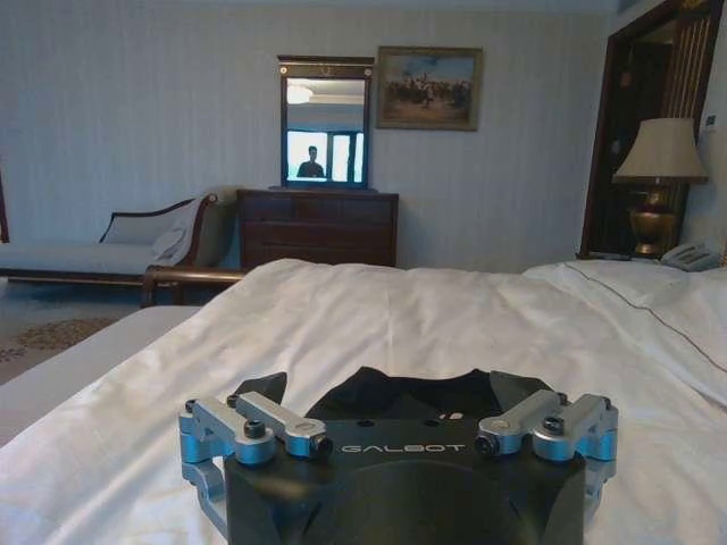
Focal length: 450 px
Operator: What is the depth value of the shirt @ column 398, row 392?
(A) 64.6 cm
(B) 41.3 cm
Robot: (A) 64.6 cm
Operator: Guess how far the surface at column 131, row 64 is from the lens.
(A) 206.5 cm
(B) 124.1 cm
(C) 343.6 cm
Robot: (C) 343.6 cm
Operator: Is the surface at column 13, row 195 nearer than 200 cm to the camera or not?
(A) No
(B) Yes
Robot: (A) No
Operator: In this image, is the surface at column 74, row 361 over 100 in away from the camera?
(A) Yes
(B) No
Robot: (B) No
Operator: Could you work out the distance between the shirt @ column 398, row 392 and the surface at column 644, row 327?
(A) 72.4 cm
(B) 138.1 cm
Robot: (A) 72.4 cm
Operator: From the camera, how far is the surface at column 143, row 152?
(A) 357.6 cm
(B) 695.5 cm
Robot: (A) 357.6 cm
